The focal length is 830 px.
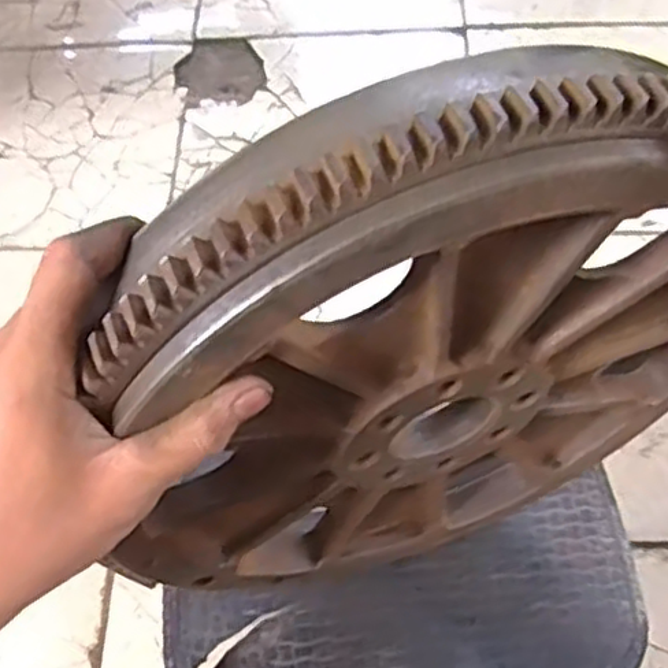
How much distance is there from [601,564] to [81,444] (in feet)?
1.151

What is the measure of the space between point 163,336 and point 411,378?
11.1 centimetres

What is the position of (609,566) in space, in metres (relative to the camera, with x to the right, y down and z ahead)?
(0.165, 0.140, 0.491)

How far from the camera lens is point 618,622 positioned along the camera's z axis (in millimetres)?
469

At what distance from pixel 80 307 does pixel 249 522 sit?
16.7 centimetres

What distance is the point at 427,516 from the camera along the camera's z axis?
0.467 metres

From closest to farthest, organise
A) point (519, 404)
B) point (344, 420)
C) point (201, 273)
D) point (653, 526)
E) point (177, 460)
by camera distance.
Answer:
point (201, 273), point (177, 460), point (344, 420), point (519, 404), point (653, 526)

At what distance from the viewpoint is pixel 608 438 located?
1.470 feet

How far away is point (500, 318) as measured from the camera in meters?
0.319

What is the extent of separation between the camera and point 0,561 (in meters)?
0.251

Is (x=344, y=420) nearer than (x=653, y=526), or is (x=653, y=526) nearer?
(x=344, y=420)

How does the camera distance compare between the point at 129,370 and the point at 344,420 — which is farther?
the point at 344,420

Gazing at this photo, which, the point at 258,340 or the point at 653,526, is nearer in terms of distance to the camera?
the point at 258,340

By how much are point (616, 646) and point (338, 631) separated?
157 mm

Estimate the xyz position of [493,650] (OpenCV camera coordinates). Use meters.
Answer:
(0.091, 0.181, 0.462)

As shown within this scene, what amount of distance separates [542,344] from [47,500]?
20.3 centimetres

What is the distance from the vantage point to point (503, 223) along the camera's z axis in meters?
0.252

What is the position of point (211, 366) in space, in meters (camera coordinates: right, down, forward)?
(-0.038, 0.010, 0.255)

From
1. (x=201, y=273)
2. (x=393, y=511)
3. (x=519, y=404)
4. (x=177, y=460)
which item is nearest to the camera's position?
(x=201, y=273)

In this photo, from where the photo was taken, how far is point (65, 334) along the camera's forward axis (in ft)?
0.832

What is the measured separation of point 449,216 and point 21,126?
1108 mm

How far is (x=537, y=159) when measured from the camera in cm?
24.0

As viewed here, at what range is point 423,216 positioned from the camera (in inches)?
9.24
